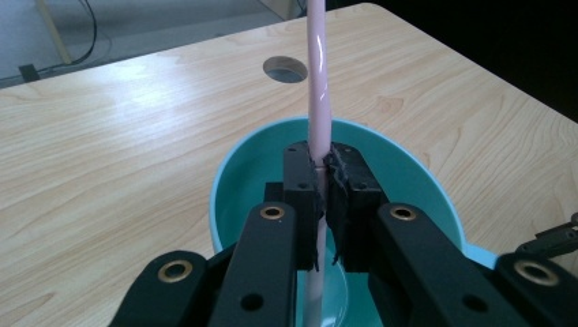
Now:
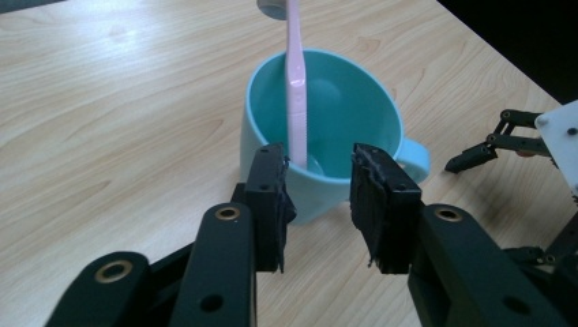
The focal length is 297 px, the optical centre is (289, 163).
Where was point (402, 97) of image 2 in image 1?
[438, 163]
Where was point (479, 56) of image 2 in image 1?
[523, 110]
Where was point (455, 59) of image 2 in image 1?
[496, 114]
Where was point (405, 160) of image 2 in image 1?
hidden
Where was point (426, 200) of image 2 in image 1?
hidden
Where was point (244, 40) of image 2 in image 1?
[247, 106]
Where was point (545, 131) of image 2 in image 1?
out of view
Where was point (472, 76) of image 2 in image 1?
[520, 134]
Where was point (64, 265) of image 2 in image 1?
out of view
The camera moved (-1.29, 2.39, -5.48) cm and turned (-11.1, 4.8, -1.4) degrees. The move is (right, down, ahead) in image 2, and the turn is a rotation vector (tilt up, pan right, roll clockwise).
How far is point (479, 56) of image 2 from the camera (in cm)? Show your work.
Same point in image 1: (523, 110)
Lens distortion: small
With the camera's turn undone = (523, 110) rotated by (11.1, -4.8, 1.4) degrees = (498, 59)
Disparity in x = 498 - 479 = 19 px
Pixels from centre = 498 - 289 = 209 px
Depth = (focal length · move right - pixels from centre · move ahead) / disparity = (297 · (-1.29) - 209 · (-5.48)) / 19 = (-383.13 - (-1145.32)) / 19 = 762.19 / 19 = 40.1 cm
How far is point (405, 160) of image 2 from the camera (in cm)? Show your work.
Same point in image 1: hidden, so can't triangulate
Estimated depth ≈ 16.9 cm
